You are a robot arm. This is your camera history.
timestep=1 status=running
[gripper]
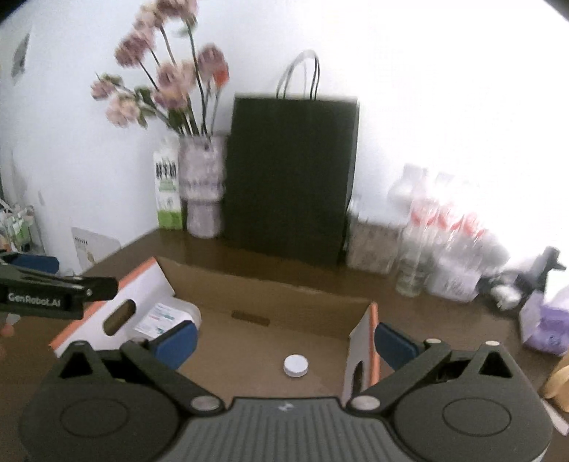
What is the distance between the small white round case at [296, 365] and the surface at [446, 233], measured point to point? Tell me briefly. Roughly 415 mm.
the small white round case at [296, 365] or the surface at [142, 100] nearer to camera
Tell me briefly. Going with the small white round case at [296, 365].
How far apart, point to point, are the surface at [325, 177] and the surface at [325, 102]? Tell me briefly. About 139 mm apart.
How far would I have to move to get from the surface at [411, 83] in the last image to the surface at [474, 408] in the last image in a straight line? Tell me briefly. Around 598 mm, point to point.
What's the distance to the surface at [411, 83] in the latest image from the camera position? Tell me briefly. Maybe 468 mm.
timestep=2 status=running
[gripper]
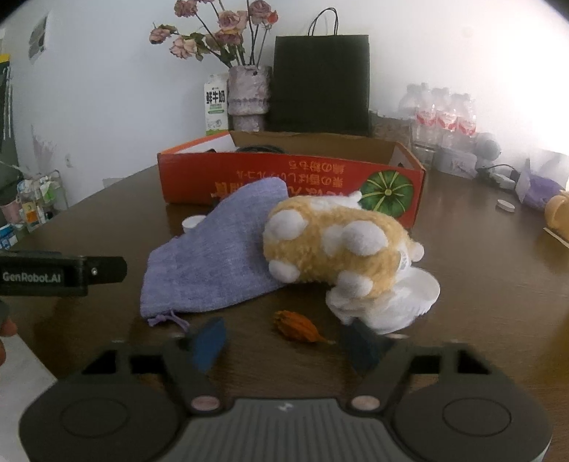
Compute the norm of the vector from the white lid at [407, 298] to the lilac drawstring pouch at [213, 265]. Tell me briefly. approx 135 mm
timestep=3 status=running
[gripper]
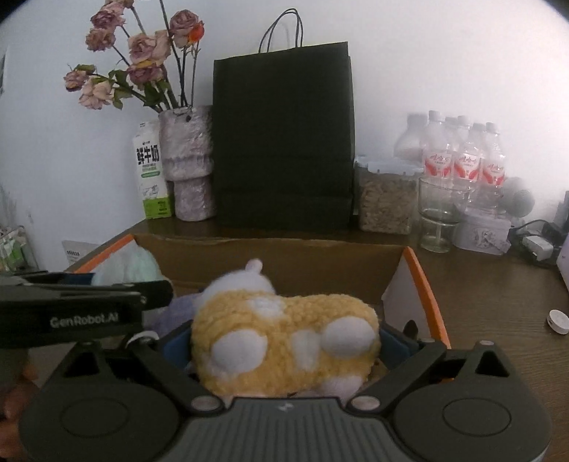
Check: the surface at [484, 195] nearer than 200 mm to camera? no
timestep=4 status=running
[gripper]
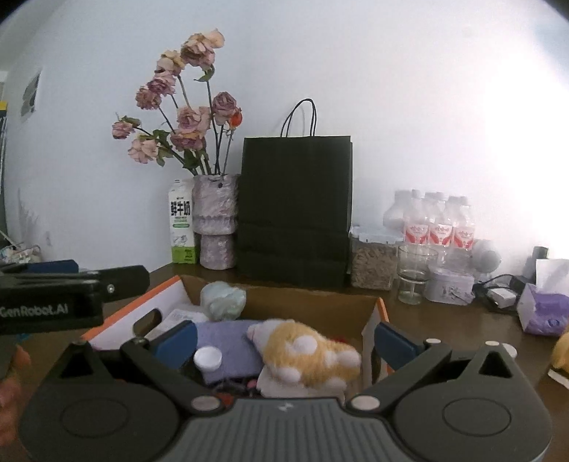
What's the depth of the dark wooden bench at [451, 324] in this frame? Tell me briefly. 411 mm from the camera.
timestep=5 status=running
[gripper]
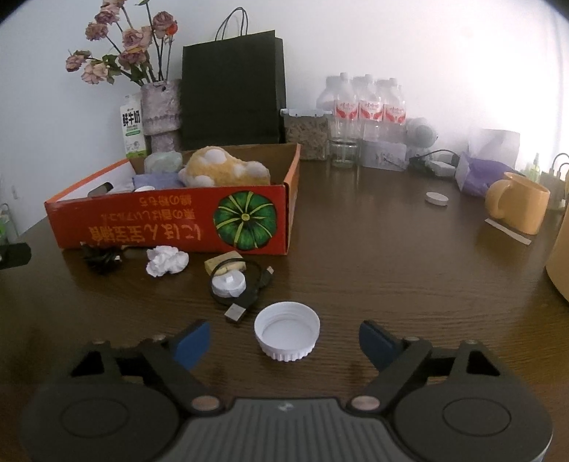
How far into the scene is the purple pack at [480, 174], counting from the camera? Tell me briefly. About 436 mm.
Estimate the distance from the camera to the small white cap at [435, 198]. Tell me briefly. Somewhere near 400 mm.
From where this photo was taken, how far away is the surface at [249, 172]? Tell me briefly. Close to 308 mm.
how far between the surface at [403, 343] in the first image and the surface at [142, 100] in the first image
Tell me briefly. Looks like 663 mm.
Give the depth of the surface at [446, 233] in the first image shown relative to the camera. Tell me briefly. It's about 499 mm away.
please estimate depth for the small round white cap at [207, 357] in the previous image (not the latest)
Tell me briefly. Roughly 263 mm from the viewpoint.
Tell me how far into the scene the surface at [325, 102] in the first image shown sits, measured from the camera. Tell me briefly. Its depth is about 449 mm.
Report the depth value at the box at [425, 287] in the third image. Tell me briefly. I'd estimate 183 mm.
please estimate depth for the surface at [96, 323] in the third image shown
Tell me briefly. Close to 97 mm.
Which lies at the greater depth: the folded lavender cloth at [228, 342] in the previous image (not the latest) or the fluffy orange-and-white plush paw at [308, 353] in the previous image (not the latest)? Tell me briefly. Looks like the folded lavender cloth.
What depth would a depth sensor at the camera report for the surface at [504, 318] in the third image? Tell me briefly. It's about 229 mm away.
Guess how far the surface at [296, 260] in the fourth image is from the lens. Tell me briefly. Maybe 606 mm.
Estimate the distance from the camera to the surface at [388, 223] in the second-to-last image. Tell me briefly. The depth is 639 mm.
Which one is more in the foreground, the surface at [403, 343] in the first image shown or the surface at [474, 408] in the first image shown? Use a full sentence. The nearer one is the surface at [474, 408] in the first image shown.
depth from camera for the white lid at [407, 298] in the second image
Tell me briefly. Its depth is about 154 mm.
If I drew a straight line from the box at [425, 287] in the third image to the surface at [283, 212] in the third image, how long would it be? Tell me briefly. My estimate is 332 mm.
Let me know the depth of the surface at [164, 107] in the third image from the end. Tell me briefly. I'd say 514 mm.
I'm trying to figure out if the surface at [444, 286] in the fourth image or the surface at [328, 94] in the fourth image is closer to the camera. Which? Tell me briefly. the surface at [444, 286] in the fourth image
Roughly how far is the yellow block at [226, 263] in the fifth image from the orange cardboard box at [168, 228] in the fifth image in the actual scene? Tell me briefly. Looks like 78 mm.
